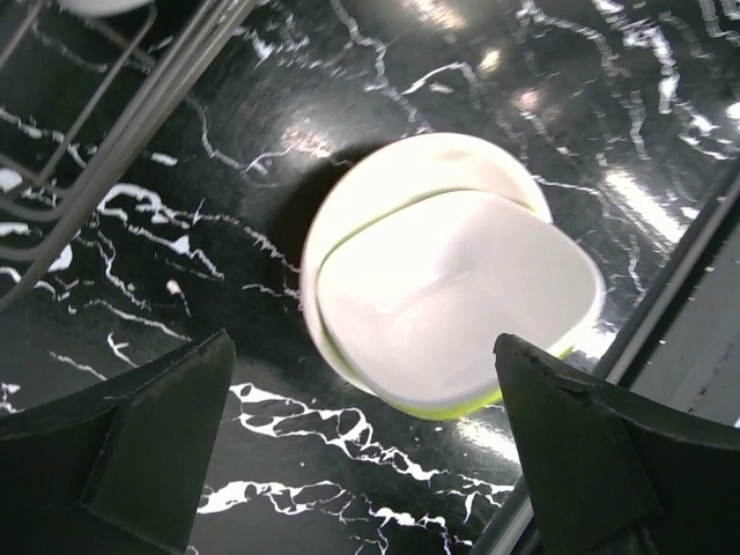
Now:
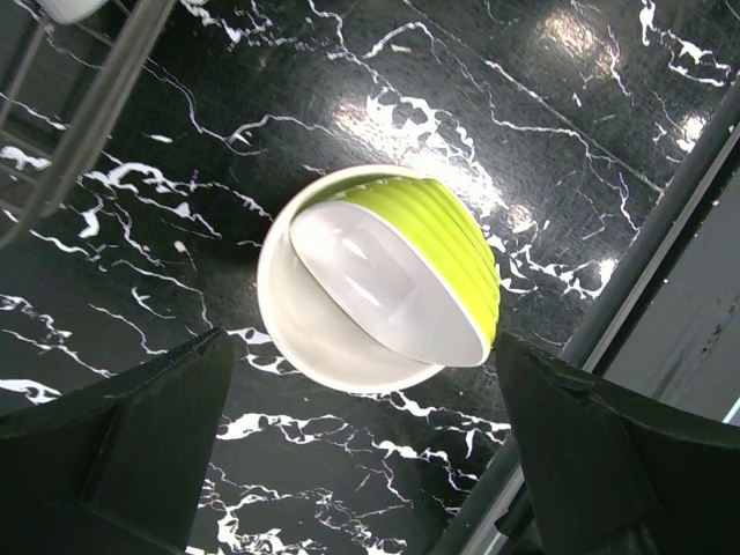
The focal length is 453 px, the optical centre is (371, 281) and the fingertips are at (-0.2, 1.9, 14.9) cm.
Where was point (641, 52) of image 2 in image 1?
[660, 120]
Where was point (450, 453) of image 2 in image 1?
[448, 519]
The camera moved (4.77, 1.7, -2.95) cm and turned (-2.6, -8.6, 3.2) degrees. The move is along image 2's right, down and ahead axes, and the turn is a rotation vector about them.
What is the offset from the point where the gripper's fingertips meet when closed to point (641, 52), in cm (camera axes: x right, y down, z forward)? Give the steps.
Match in image 1: (660, 120)
Lens distortion: small
With the camera's turn undone = (660, 120) rotated by (2.6, 8.6, -3.2) degrees = (762, 55)
Shift in x = 762 - 641 = 121 px
Pixels from centre = 762 - 371 = 391 px
Depth = (focal length * move right - pixels from centre * move ahead) / shift = (453 * 4.77 - 391 * (-2.95)) / 121 = (2160.81 - (-1153.45)) / 121 = 3314.26 / 121 = 27.4 cm
Right of the camera ~ 16.6 cm
Down from the camera ~ -14.1 cm
From the fingertips = (right, down, depth) - fingertips = (16.6, -14.1, 27.4) - (-0.2, 1.9, 14.9) = (16.8, -16.0, 12.5) cm
Would the fingertips close on that exact spot? no
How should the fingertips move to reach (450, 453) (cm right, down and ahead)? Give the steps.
Match in image 1: (448, 519)
Lens distortion: small
With the camera's turn undone = (448, 519) rotated by (2.6, 8.6, -3.2) degrees = (531, 496)
Shift in x = 531 - 450 = 81 px
Pixels from centre = 531 - 371 = 160 px
Depth = (focal length * move right - pixels from centre * move ahead) / shift = (453 * 4.77 - 160 * (-2.95)) / 81 = (2160.81 - (-472)) / 81 = 2632.81 / 81 = 32.5 cm
Right of the camera = (x - centre x) * depth / focal length = (450 - 371) * 32.5 / 453 = 5.7 cm
Down from the camera = (y - centre y) * depth / focal length = (453 - 281) * 32.5 / 453 = 12.3 cm
From the fingertips = (right, down, depth) - fingertips = (5.7, 12.3, 32.5) - (-0.2, 1.9, 14.9) = (5.9, 10.4, 17.6) cm
Would the fingertips close on that exact spot? no
